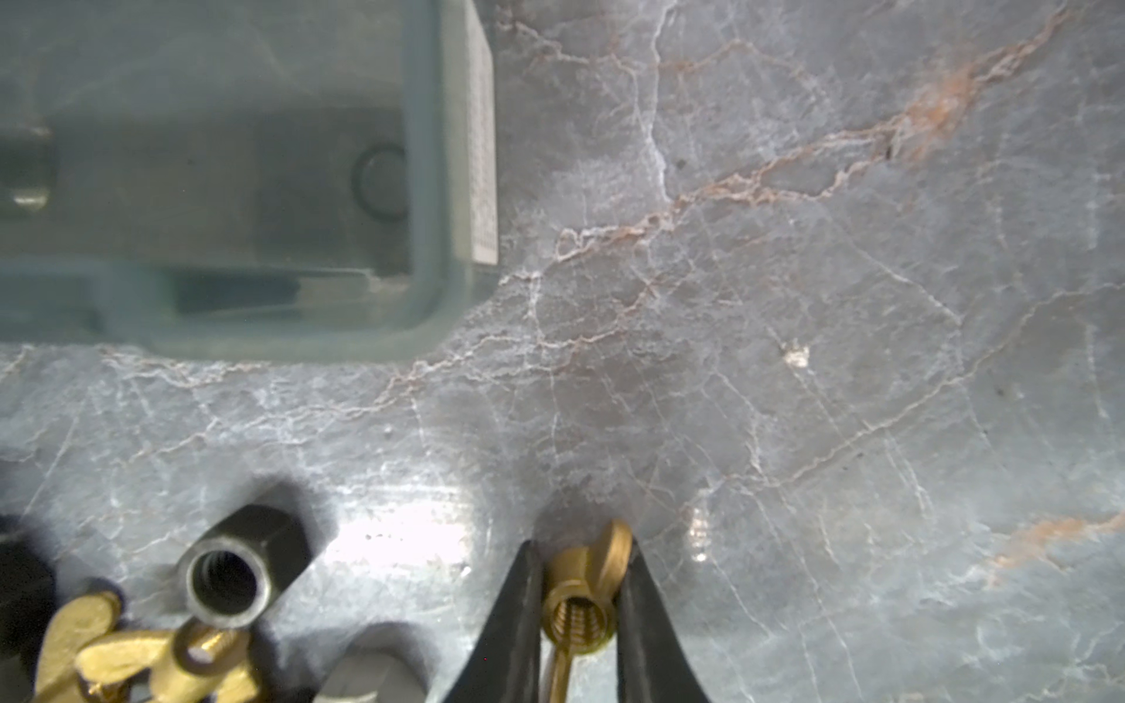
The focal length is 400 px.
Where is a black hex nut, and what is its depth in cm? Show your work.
Position in the image: (252, 555)
Edge pixels: (208, 530), (277, 598)
Size in pixels = sqrt((277 - 208)^2 + (598 - 530)^2) = 97 px
Actual size: about 2.0 cm
Distance from the camera = focal length * actual size / size in pixels = 400 * 2.0 / 97 = 8.2 cm
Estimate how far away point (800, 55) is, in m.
0.08
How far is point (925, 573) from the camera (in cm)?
9.7
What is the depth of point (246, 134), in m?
0.09
